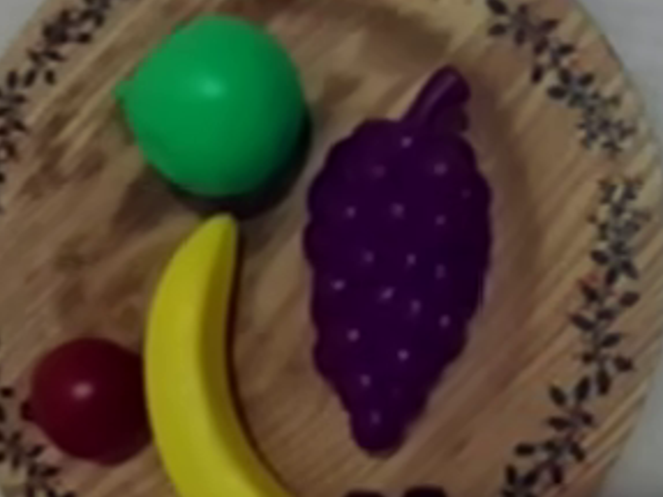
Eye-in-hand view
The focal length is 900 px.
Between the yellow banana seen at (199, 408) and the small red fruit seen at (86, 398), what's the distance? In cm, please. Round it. 5 centimeters
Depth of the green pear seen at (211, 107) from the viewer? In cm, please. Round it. 31 centimeters
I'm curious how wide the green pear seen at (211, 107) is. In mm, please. 69 millimeters
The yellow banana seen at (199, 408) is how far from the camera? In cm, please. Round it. 33 centimeters
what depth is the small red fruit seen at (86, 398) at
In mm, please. 339 millimeters
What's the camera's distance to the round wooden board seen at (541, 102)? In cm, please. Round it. 34 centimeters
